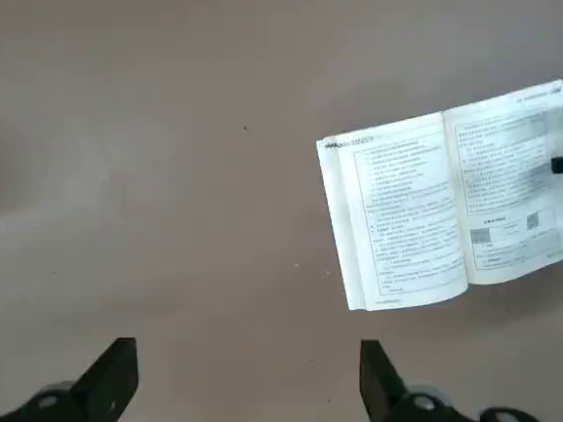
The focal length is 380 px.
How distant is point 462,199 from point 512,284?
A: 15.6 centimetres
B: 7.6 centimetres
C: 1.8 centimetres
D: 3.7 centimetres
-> A
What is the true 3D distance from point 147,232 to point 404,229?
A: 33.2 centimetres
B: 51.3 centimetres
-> A
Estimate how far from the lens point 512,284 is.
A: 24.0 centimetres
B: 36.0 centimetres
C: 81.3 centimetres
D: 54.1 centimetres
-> D
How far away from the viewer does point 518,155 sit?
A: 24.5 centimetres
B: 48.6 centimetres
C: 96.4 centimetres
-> B
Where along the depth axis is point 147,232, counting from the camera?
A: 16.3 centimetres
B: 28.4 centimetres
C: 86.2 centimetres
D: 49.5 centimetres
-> D
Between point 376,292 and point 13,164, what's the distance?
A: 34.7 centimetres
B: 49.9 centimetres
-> B
